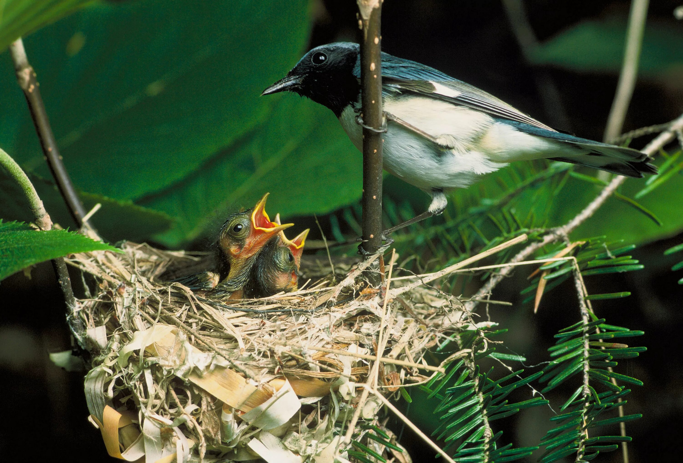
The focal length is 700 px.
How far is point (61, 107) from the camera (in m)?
0.269
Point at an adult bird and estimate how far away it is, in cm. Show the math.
Location: (442, 124)
Edges: (278, 81), (655, 171)
Apparent size = sqrt((655 - 278)^2 + (171 - 81)^2) = 388 px
Actual size: about 12.2 cm
Distance = focal length * actual size / apparent size = 700 * 12.2 / 388 = 22.0 cm
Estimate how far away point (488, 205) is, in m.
0.270
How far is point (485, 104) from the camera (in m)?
0.219
